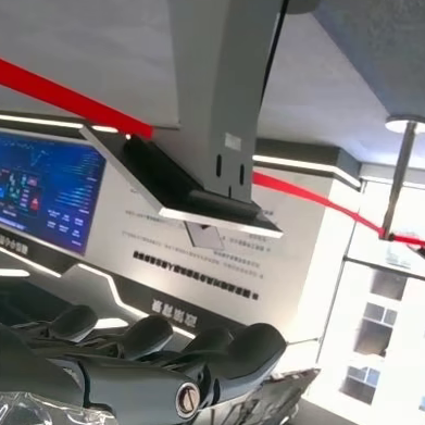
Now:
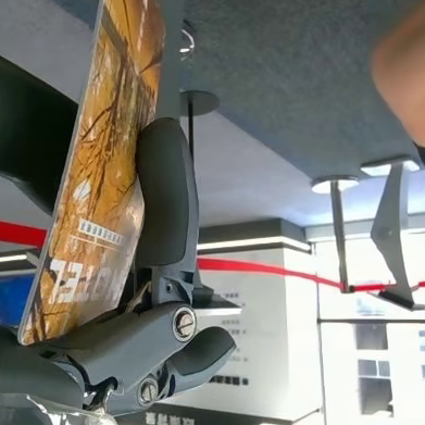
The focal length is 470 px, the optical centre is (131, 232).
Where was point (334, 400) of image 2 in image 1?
[333, 334]
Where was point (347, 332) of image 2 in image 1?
[366, 275]
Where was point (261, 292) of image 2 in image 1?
[297, 217]
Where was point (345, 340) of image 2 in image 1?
[362, 282]
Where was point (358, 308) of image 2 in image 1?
[386, 255]
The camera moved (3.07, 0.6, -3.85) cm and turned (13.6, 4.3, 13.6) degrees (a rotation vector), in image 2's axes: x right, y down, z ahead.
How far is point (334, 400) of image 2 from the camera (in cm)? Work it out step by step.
Match in image 1: (333, 334)
Lens distortion: small
Corrected for the turn = (333, 334) rotated by (-13.6, -4.3, -13.6) degrees = (337, 403)
Disparity in x = 337 - 334 = 3 px, too small to triangulate
Depth: about 571.6 cm
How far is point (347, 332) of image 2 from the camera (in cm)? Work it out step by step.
Match in image 1: (366, 275)
Lens distortion: small
Corrected for the turn = (366, 275) rotated by (-13.6, -4.3, -13.6) degrees = (348, 334)
Disparity in y = 334 - 332 = 2 px, too small to triangulate
Depth: about 579.8 cm
